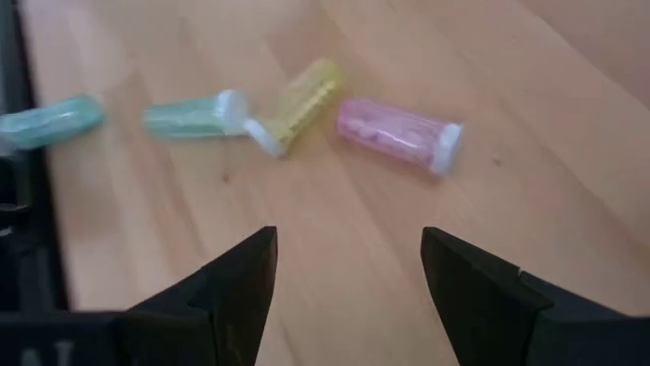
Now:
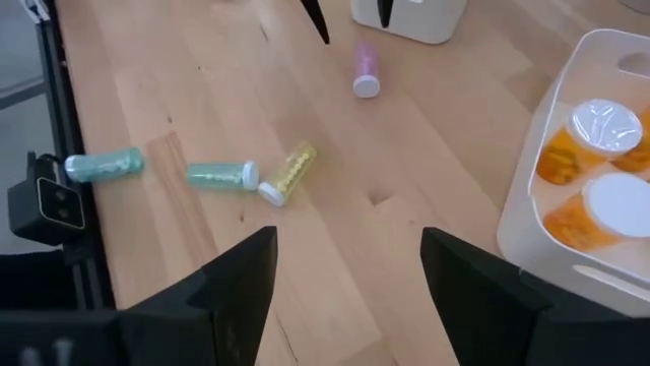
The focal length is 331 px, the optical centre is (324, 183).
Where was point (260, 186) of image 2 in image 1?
[247, 126]
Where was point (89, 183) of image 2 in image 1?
[40, 148]
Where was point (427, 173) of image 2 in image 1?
[518, 80]
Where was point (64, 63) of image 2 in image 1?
[16, 7]
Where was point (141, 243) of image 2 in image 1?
[99, 222]
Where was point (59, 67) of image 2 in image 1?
[11, 11]
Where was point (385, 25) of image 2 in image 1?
out of view
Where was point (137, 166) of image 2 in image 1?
[93, 120]
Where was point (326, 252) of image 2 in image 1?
[354, 222]
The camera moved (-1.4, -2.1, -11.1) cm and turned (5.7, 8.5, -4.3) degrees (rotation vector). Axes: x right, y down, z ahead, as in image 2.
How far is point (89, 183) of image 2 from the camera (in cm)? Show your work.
In image 1: (40, 148)
Lens distortion: small
Corrected for the turn = (40, 148) rotated by (-5.7, -8.5, 4.3) degrees = (-52, 152)
Shift in x = -52 - 89 = -141 px
Pixels from centre = -52 - 324 = -376 px
Depth = (focal length · move right - pixels from centre · move ahead) / shift = (331 · (-1.4) - (-376) · (-11.1)) / (-141) = (-463.4 - 4173.6) / (-141) = -4637 / (-141) = 32.9 cm
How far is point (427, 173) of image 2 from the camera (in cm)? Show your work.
In image 1: (518, 80)
Lens distortion: small
Corrected for the turn = (518, 80) rotated by (-5.7, -8.5, 4.3) degrees = (459, 133)
Shift in y = 133 - 173 = -40 px
Pixels from centre = 133 - 183 = -50 px
Depth = (focal length · move down - pixels from centre · move ahead) / shift = (331 · (-2.1) - (-50) · (-11.1)) / (-40) = (-695.1 - 555) / (-40) = -1250.1 / (-40) = 31.3 cm
